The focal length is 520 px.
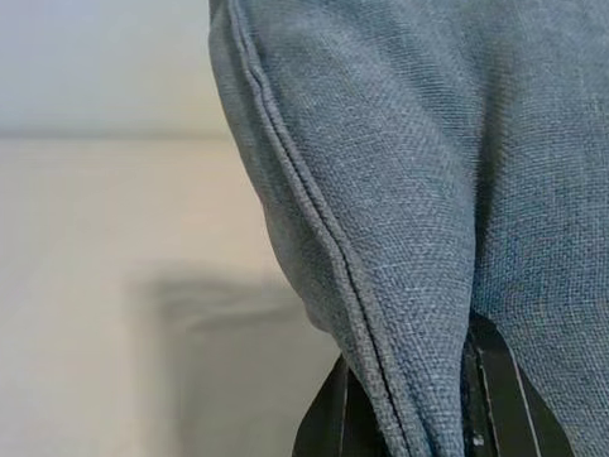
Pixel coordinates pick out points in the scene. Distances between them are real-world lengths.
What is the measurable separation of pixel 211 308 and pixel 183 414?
12.8cm

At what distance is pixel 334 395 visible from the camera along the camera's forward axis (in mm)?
75

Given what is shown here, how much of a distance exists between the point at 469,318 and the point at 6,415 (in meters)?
0.470

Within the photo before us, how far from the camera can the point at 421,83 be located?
4.54 inches

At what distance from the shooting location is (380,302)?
7.4cm

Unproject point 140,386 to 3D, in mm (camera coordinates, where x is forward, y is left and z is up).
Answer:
(474, 147, -143)

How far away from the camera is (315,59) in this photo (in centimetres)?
11.3

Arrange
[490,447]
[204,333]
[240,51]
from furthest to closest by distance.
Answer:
[204,333] > [240,51] > [490,447]

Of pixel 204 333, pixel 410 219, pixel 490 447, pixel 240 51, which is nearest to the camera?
pixel 490 447

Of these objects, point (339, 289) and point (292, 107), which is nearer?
point (339, 289)

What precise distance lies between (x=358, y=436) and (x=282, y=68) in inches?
3.07

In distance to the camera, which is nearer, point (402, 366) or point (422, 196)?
point (402, 366)

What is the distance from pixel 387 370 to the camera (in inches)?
2.67

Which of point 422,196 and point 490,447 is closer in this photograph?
point 490,447

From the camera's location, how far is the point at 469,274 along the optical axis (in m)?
0.087

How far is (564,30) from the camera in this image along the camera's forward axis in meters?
0.129

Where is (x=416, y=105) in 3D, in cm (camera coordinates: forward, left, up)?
(11.1, -2.4, 2.7)

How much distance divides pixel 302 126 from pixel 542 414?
0.065m

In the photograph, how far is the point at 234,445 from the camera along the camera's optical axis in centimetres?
43.7

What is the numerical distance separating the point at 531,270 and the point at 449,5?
7.3 cm

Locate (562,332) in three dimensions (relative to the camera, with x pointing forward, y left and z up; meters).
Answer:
(0.096, -0.051, -0.020)

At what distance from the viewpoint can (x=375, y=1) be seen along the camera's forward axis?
0.415 feet

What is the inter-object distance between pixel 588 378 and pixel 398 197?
0.049 metres
